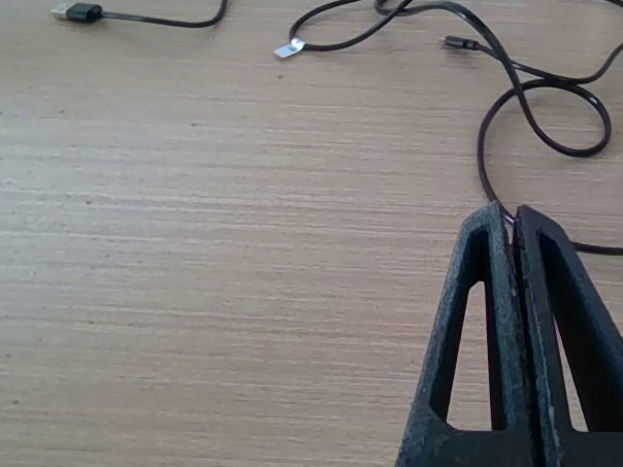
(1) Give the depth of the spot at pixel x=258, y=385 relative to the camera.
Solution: Maybe 26.8 centimeters.
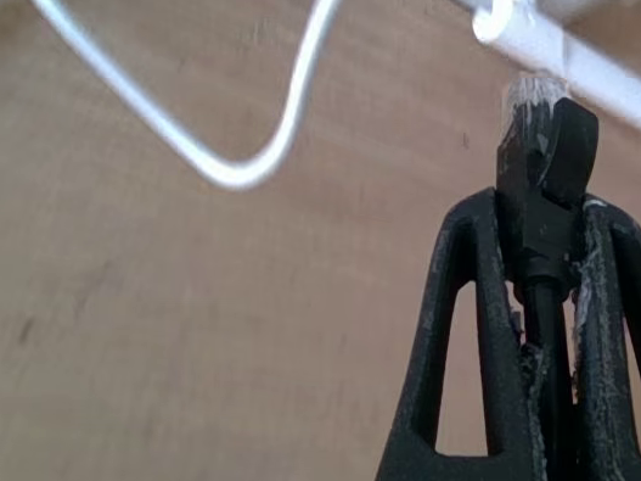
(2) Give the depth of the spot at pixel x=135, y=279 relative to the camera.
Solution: Maybe 18.0 centimeters.
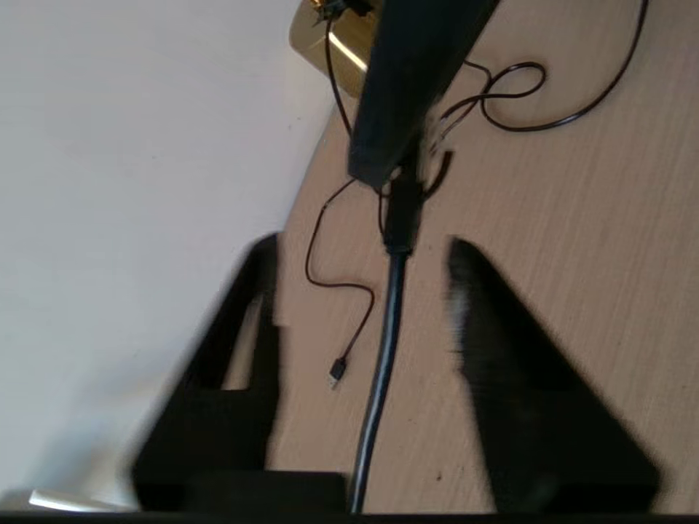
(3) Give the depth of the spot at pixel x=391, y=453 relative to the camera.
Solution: Maybe 38.1 centimeters.
